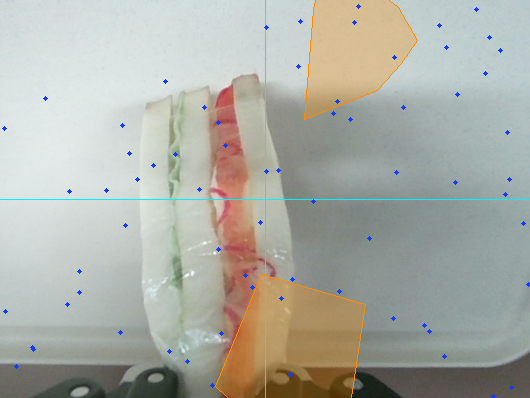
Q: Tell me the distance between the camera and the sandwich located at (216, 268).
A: Approximately 12.5 centimetres
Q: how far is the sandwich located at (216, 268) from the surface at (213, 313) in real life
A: Approximately 1.4 centimetres
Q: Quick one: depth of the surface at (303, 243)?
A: Approximately 23.2 centimetres
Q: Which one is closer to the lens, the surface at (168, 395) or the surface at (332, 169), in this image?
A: The surface at (168, 395)
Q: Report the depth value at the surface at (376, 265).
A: Approximately 24.0 centimetres
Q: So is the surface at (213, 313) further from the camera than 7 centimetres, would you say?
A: Yes
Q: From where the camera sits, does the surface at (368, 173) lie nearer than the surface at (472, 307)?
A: Yes
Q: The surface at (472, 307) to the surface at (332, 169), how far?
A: Approximately 12.5 centimetres
